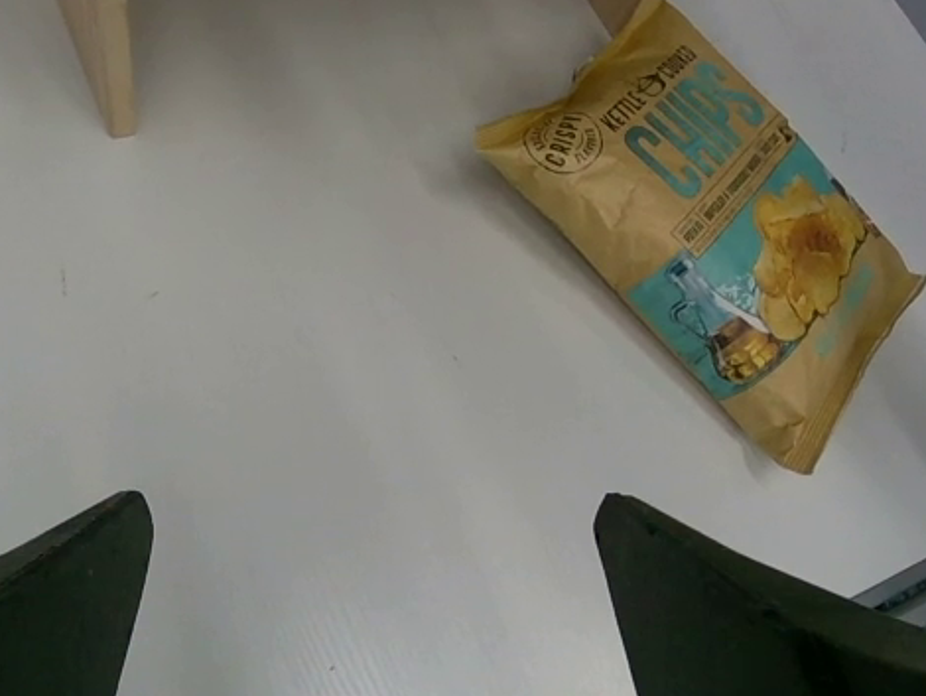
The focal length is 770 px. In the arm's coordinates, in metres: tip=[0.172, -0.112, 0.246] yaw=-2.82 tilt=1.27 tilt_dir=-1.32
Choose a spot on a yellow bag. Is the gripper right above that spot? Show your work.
Yellow bag: at (686, 188)
Going straight down, the gripper lands at: (261, 641)
Gap right in the picture ≈ 0.217 m
Gap up in the picture ≈ 0.250 m
Picture right, in the arm's axes = (cos(yaw), sin(yaw)) = (cos(-2.82), sin(-2.82)) = (-0.949, -0.316)
Picture up, in the arm's axes = (-sin(yaw), cos(yaw)) = (0.316, -0.949)
Move = gap right × picture right + gap up × picture up = 0.217 × (-0.949, -0.316) + 0.250 × (0.316, -0.949) = (-0.127, -0.306) m
Target = tip + move = (0.172, -0.112) + (-0.127, -0.306) = (0.045, -0.418) m
Distance to move = √((-0.127)² + (-0.306)²) = 0.331 m
Lined up (within 0.02 m)? 0.331 ≥ 0.02, so no
